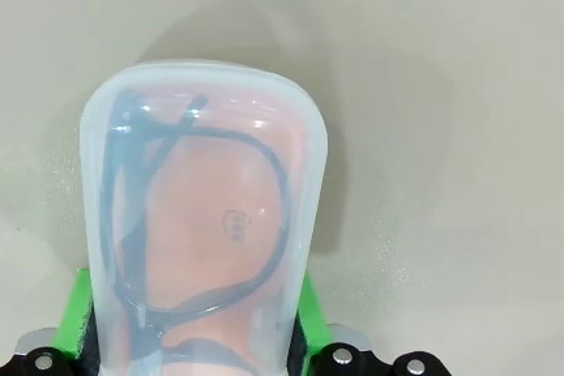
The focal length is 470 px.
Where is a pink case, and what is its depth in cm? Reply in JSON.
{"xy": [201, 230], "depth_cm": 12.3}
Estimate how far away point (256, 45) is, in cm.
12.7
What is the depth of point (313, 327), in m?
0.12
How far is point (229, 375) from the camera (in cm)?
13.2
